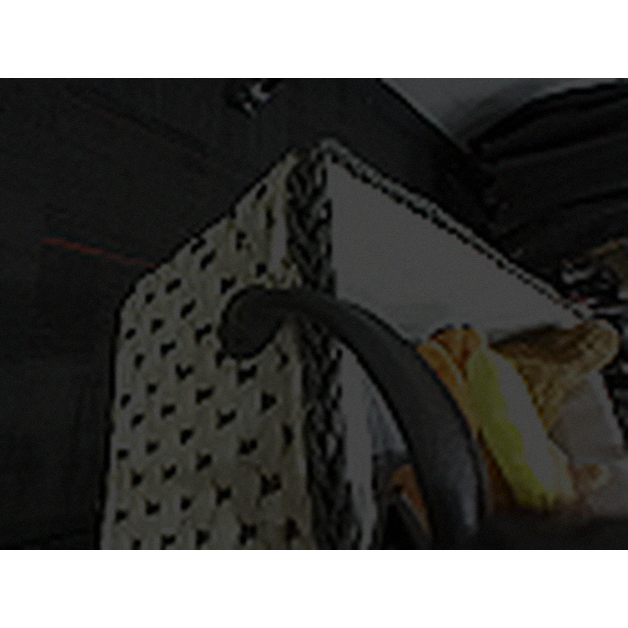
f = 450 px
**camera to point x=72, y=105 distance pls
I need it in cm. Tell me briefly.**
Looks like 99.3 cm.

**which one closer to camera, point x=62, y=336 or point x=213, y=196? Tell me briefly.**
Going with point x=62, y=336.

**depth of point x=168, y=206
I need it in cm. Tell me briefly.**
111.0 cm from the camera.

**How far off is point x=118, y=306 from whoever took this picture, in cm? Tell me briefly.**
Close to 96.6 cm.

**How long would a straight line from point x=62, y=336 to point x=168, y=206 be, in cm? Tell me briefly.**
Roughly 40.0 cm in a straight line.

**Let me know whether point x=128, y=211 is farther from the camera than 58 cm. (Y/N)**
Y.

